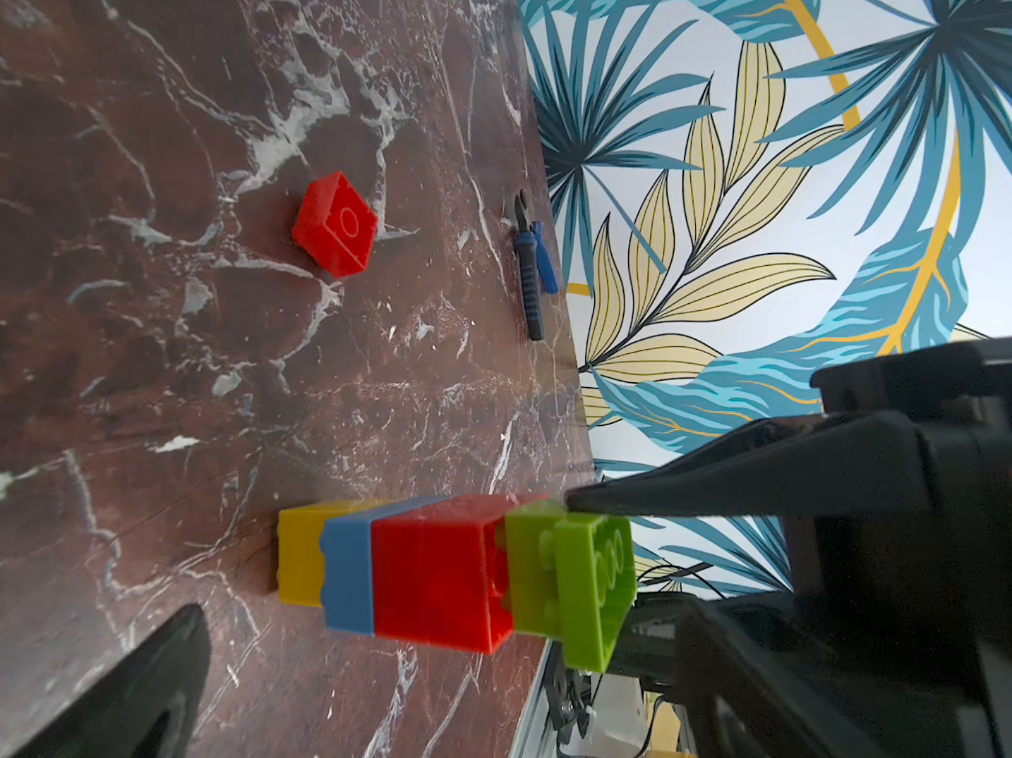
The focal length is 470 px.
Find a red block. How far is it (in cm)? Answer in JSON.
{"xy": [338, 222], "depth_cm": 21.8}
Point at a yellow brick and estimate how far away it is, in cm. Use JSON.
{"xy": [300, 522], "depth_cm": 18.2}
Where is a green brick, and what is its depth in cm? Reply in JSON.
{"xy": [573, 580], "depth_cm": 11.9}
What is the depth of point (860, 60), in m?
0.57
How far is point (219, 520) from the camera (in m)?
0.17
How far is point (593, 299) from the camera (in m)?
0.76
